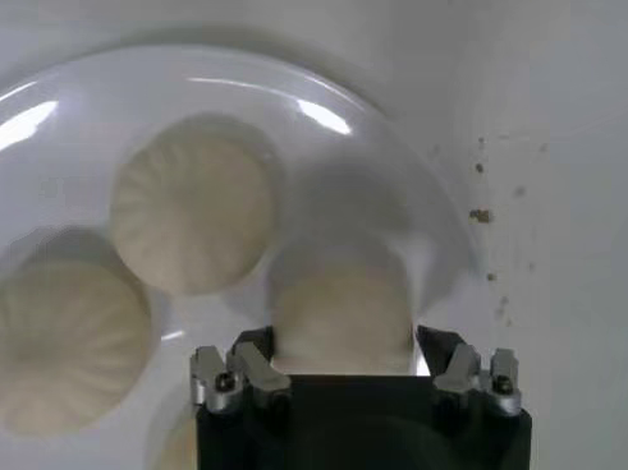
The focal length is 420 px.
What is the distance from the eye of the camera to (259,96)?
0.223 metres

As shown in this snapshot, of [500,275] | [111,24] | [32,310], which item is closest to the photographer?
[32,310]

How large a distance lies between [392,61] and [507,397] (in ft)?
0.632

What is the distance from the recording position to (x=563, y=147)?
0.266 meters

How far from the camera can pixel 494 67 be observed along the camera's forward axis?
10.17 inches

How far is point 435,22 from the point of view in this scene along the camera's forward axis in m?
0.252

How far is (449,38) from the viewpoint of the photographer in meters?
0.254

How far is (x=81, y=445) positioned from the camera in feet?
0.718

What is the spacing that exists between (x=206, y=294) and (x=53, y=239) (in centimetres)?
8.2

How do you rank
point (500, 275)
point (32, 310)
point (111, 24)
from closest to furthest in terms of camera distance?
point (32, 310), point (111, 24), point (500, 275)

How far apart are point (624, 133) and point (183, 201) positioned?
0.287m

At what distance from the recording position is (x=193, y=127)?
0.222m

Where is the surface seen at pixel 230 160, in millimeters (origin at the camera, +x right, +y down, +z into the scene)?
(-43, -39, 218)

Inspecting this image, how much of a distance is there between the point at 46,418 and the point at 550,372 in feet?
0.940

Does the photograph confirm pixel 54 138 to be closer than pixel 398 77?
Yes

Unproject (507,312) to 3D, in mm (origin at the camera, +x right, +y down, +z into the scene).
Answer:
(122, 49, 259)

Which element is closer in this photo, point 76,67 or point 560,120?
point 76,67

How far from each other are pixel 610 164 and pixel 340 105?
19.1 centimetres

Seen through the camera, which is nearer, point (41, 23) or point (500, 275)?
point (41, 23)

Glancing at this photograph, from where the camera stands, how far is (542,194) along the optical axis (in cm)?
26.3

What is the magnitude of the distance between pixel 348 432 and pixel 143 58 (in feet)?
0.644

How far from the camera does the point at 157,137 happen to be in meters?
0.219

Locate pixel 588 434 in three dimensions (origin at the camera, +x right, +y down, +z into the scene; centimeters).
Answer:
(18.3, 13.3, 26.8)
